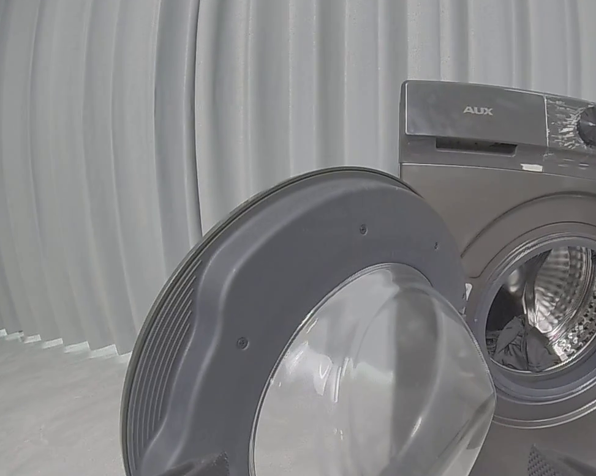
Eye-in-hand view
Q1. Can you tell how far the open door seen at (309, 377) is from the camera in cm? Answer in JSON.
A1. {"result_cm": 21.3}

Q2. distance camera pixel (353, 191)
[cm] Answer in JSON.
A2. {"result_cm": 24.5}

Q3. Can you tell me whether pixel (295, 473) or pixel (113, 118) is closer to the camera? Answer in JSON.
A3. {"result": "pixel (295, 473)"}

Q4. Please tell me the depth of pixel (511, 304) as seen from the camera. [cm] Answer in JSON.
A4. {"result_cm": 68.2}

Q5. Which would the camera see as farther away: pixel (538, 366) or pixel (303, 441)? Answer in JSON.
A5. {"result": "pixel (538, 366)"}

